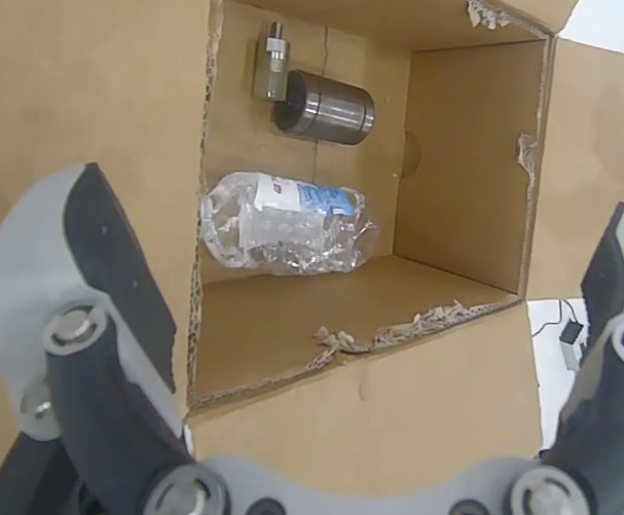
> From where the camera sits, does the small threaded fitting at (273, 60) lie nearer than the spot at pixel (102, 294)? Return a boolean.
False
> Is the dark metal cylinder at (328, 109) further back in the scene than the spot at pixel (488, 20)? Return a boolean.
True
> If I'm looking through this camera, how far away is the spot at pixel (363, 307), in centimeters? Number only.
36.9
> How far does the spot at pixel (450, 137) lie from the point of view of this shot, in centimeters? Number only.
47.0
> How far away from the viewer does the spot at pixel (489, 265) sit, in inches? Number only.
17.3
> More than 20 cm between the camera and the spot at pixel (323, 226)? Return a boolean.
True
